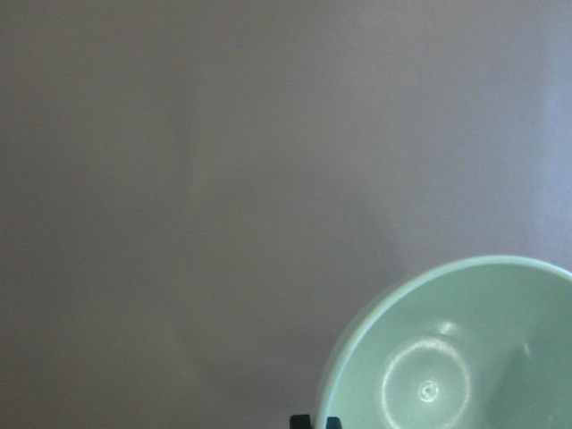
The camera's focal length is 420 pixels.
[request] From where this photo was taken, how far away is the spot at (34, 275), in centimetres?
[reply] Estimated at 21.1 centimetres.
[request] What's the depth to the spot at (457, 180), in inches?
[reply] The depth is 10.8 inches.
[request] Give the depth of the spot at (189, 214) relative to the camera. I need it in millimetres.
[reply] Depth: 232 millimetres.
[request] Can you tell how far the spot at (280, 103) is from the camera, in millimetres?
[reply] It's 250 millimetres away.
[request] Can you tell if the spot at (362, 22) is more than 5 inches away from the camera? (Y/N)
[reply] Y
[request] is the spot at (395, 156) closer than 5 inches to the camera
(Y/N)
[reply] N
